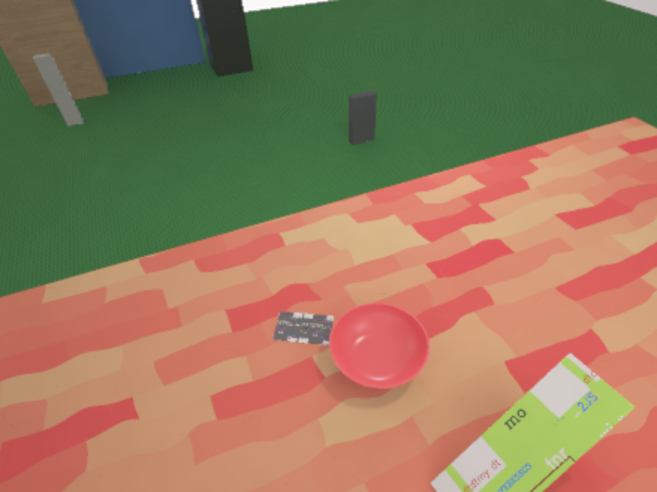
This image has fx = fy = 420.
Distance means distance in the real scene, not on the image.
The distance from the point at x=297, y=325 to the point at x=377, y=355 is 13.3 cm.
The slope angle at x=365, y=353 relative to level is 0°.
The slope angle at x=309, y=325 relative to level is 0°.
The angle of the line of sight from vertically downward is 47°.
